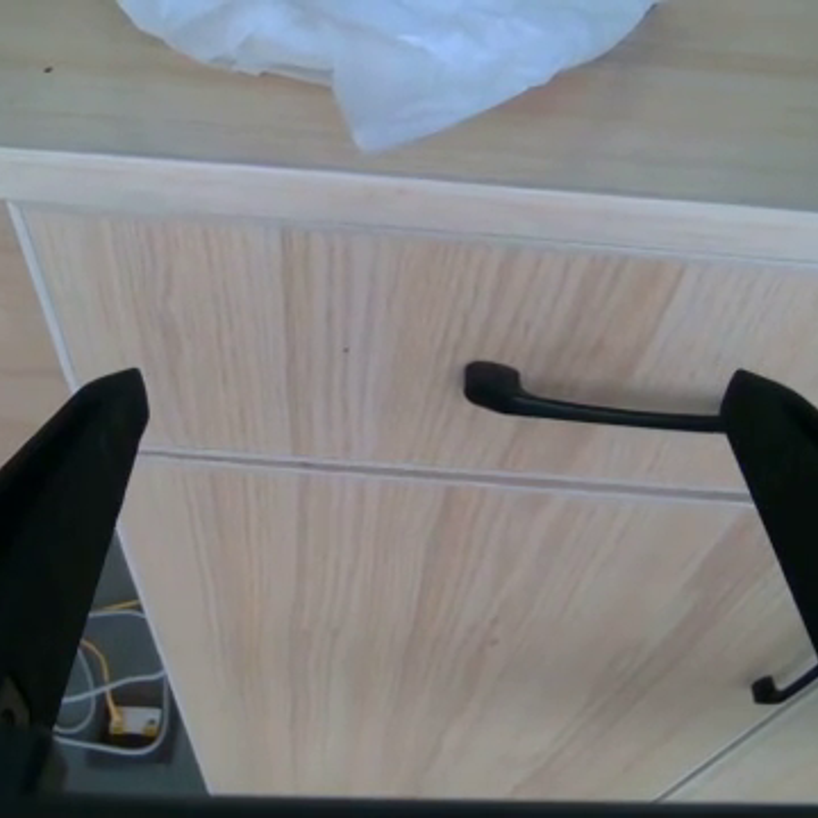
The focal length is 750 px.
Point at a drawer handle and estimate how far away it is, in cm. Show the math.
Location: (591, 405)
Opposite edges: (463, 380), (682, 431)
Size in the image = √((682 − 463)² + (431 − 380)²) = 225 px
Physical size ≈ 9.2 cm
Depth = focal length × physical size / size in the image = 750 × 9.2 / 225 = 30.7 cm
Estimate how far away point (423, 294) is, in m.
0.279
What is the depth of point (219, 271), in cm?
27.4
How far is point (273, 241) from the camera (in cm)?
26.3
